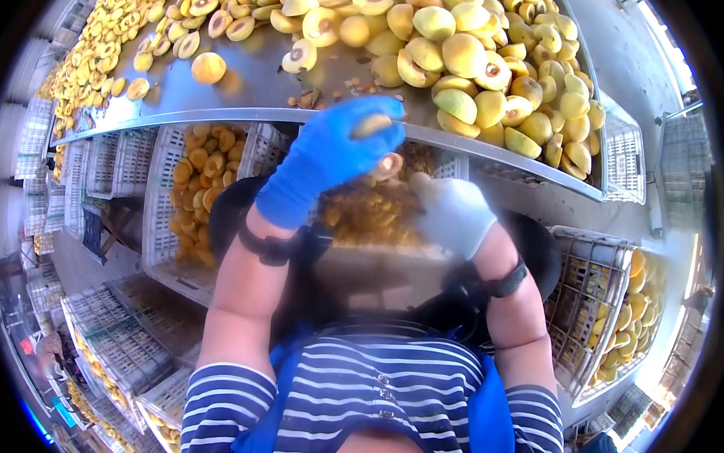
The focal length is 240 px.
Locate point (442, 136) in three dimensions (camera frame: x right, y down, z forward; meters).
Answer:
(0.113, -0.124, 0.308)

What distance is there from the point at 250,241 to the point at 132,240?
121.0cm

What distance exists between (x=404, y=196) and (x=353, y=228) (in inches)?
14.73

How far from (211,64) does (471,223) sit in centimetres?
49.1

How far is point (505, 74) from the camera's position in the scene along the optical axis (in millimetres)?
266

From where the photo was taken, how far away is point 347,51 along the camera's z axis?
1.157 ft

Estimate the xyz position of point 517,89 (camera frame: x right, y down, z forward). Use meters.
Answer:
(0.266, -0.229, 0.297)

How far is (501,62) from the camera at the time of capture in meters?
0.257

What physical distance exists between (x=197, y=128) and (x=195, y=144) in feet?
0.179

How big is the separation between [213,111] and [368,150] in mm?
286

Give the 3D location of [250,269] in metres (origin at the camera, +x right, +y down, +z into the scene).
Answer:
(-0.125, 0.049, 0.252)

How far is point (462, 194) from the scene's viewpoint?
0.262 m

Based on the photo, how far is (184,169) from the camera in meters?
0.600

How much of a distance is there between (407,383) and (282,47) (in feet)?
1.887

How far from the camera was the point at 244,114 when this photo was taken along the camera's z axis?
0.310 meters

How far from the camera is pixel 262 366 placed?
22.6 centimetres

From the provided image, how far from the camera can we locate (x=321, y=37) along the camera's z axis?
0.319m

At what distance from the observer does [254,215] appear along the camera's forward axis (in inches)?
9.40
